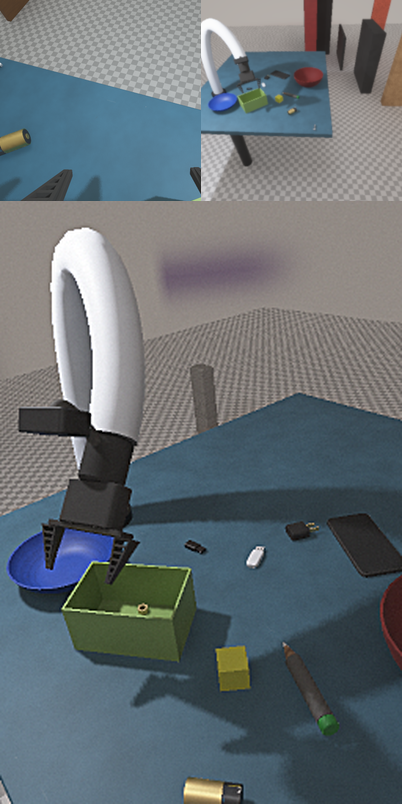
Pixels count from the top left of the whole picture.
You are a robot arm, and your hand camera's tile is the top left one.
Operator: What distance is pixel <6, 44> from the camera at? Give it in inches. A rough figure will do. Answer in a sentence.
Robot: From the viewpoint of this photo, pixel <6, 44> is 67 in away.
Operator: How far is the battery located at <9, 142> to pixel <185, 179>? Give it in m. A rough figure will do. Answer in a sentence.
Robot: The segment joining the battery located at <9, 142> and pixel <185, 179> has a length of 0.25 m.
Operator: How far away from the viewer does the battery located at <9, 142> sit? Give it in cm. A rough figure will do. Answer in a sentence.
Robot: From where the picture was taken, the battery located at <9, 142> is about 31 cm away.
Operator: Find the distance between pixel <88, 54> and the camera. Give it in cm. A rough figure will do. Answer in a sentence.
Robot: Seen from the camera, pixel <88, 54> lies at a depth of 148 cm.
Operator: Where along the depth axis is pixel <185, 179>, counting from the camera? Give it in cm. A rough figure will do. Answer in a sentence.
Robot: From the viewpoint of this photo, pixel <185, 179> is 26 cm away.
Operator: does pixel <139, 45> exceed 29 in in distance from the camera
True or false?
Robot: True.
